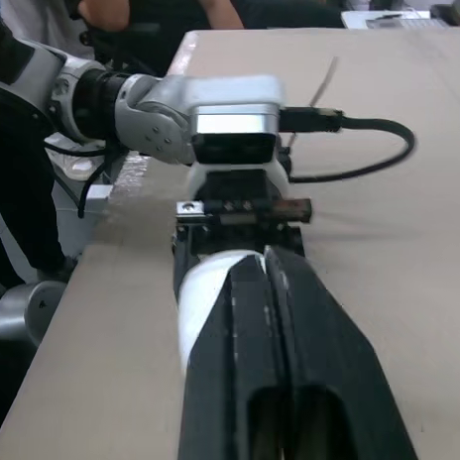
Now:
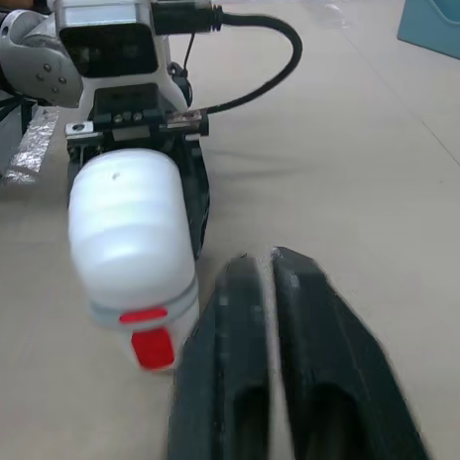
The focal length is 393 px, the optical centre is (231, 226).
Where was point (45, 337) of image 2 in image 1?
[135, 386]
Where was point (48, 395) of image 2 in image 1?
[136, 446]
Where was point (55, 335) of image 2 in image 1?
[143, 385]
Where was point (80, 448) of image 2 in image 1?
out of view
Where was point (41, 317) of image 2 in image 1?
[132, 365]
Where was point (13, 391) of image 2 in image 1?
[106, 437]
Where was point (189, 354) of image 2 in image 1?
on the gripper
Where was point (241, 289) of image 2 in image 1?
on the gripper
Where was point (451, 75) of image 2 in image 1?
out of view
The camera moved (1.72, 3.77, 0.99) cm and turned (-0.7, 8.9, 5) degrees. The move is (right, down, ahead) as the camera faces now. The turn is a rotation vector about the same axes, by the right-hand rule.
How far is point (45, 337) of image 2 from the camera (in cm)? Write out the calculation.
Same point in image 1: (135, 386)
Lens distortion: small
Without the rotation = (135, 386) rotated by (0.7, -8.9, -5) degrees = (83, 399)
Disparity in y = 399 - 337 = 62 px
Pixels from centre = 399 - 226 = 173 px
Depth = (focal length * move down - pixels from centre * move ahead) / disparity = (393 * 3.77 - 173 * 0.99) / 62 = (1481.61 - 171.27) / 62 = 1310.34 / 62 = 21.1 cm
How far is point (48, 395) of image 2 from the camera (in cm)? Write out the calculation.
Same point in image 1: (136, 446)
Lens distortion: small
Without the rotation = (136, 446) rotated by (0.7, -8.9, -5) degrees = (90, 460)
Disparity in y = 460 - 395 = 65 px
Pixels from centre = 460 - 226 = 234 px
Depth = (focal length * move down - pixels from centre * move ahead) / disparity = (393 * 3.77 - 234 * 0.99) / 65 = (1481.61 - 231.66) / 65 = 1249.95 / 65 = 19.2 cm
